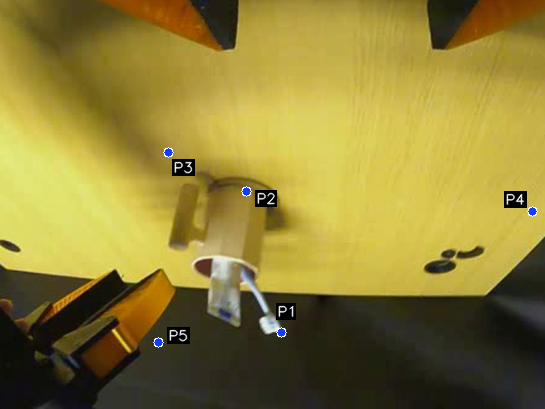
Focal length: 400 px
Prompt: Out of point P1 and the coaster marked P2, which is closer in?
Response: The coaster marked P2.

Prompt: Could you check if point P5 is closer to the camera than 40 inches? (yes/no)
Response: Yes.

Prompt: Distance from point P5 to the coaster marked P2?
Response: About 16.2 inches.

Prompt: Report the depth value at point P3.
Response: About 16.1 inches.

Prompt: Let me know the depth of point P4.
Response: About 16.5 inches.

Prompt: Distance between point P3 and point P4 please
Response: About 17.5 inches.

